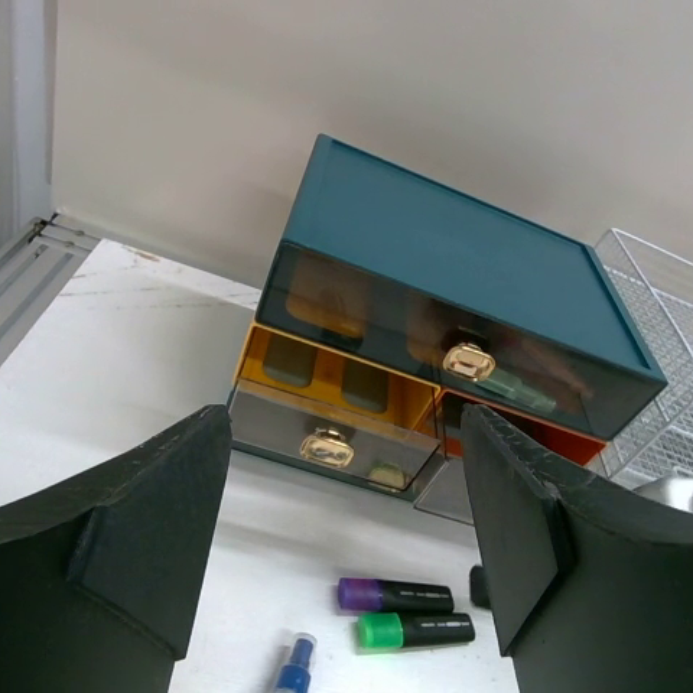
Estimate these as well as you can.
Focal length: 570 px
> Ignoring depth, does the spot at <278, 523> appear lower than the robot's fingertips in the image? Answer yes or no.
Yes
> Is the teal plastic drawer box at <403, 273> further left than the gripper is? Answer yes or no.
No
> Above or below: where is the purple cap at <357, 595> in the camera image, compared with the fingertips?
Below
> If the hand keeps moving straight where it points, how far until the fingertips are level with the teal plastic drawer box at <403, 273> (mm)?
Approx. 228 millimetres
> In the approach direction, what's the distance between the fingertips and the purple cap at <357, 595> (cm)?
Approx. 5.3 centimetres
